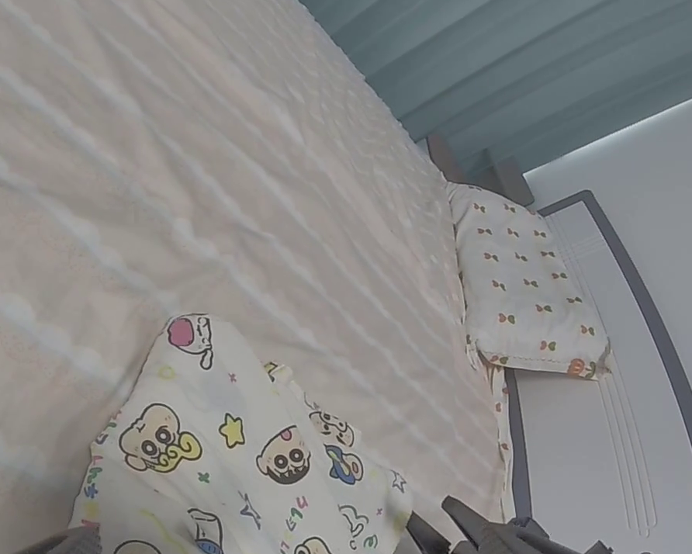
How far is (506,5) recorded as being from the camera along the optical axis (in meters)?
1.251

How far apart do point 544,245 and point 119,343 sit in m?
1.248

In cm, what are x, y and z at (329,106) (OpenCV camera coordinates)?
(-2.8, -34.3, 79.1)

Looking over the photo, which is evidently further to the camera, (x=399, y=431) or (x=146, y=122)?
(x=399, y=431)

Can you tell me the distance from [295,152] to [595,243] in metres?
1.091

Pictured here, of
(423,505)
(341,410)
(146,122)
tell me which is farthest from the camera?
(423,505)

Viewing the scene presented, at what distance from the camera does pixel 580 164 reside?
1.536m

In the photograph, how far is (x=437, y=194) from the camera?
120.2 centimetres

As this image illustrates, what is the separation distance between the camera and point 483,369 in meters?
0.952

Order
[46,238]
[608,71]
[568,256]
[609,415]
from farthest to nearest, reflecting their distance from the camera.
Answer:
[608,71] → [568,256] → [609,415] → [46,238]

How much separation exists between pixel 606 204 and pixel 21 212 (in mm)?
1601

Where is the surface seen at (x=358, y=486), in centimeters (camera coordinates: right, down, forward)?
(1.5, 19.3, 34.3)

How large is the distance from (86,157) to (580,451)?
108.1 centimetres

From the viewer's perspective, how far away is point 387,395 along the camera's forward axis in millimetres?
512

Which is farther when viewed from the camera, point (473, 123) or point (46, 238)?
point (473, 123)

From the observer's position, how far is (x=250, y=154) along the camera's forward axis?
47.9cm

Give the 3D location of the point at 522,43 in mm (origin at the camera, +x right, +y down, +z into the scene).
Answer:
(659, -861, 1353)

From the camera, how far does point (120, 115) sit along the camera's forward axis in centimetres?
33.2

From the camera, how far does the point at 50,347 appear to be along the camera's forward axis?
20.7 cm

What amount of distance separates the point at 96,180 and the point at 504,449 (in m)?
0.956

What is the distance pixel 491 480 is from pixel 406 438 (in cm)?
38.1

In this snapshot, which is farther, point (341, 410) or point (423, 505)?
point (423, 505)

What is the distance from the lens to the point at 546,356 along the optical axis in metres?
0.925
